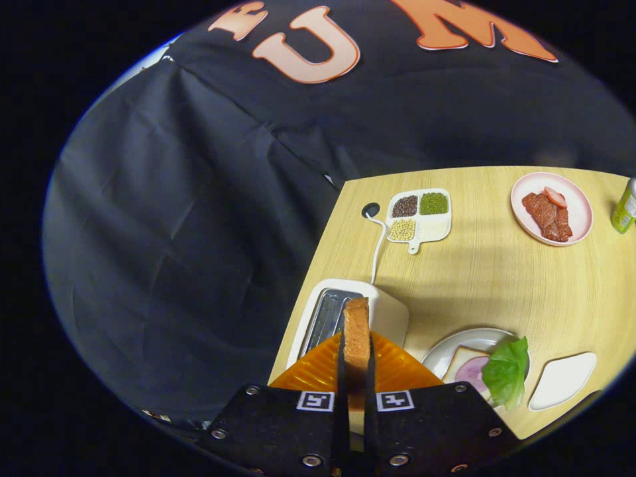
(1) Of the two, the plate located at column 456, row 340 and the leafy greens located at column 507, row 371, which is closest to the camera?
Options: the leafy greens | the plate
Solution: the leafy greens
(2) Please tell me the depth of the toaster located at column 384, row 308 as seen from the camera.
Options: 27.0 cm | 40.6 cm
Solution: 27.0 cm
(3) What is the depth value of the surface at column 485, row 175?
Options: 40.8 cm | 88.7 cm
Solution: 40.8 cm
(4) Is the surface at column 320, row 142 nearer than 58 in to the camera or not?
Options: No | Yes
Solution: Yes
